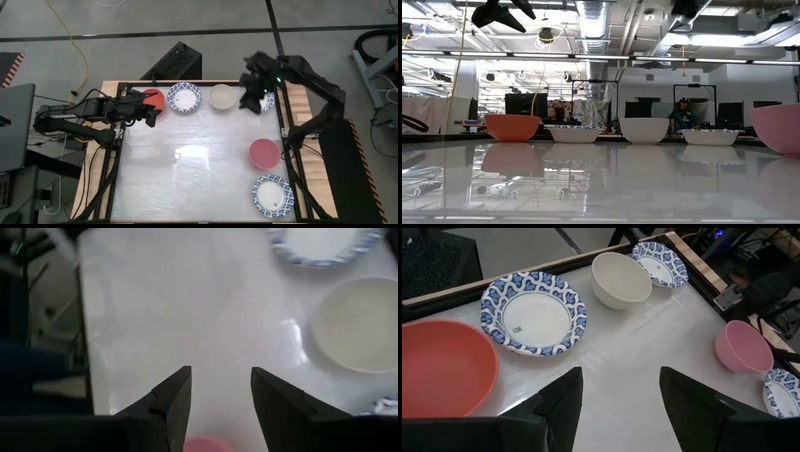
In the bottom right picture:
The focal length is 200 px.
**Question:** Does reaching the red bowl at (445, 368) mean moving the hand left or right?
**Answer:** Left.

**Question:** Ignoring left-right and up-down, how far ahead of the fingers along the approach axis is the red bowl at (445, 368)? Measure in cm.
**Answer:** About 17.6 cm along the axis.

